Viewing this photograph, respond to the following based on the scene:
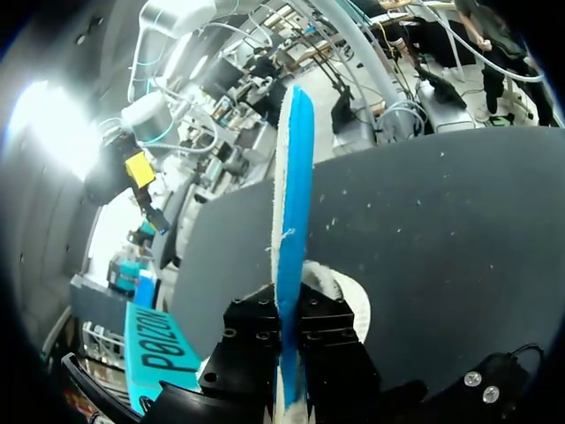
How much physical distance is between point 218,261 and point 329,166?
0.279 m

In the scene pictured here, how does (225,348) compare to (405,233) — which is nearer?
(225,348)

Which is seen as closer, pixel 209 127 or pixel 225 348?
pixel 225 348

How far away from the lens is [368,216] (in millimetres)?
178

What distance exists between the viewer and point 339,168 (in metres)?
0.235

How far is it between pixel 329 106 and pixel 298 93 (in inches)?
82.00

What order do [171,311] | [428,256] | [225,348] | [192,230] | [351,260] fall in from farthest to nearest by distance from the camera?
[192,230] → [171,311] → [351,260] → [428,256] → [225,348]

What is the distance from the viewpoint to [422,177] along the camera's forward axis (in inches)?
5.85

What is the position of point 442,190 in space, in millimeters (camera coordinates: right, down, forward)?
(144, -25, 129)

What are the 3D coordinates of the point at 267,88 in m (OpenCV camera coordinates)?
(-0.242, -1.484, 1.777)

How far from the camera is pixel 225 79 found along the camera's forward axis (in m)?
1.570

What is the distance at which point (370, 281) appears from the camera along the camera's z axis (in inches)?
5.88

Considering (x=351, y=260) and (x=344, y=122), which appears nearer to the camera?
(x=351, y=260)

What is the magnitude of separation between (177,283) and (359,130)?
104.2 cm

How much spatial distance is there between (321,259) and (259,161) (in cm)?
190.1

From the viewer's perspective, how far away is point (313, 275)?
0.135 metres

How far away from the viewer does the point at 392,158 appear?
18.2 cm

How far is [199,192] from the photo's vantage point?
1.208 m

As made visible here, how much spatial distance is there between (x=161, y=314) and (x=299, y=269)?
0.596m

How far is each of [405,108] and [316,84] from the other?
2.188 meters

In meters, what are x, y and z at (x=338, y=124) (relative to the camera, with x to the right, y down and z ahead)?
(0.268, -0.495, 0.879)

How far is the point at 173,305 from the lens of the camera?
18.49 inches

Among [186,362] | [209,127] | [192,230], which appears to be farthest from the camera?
[209,127]
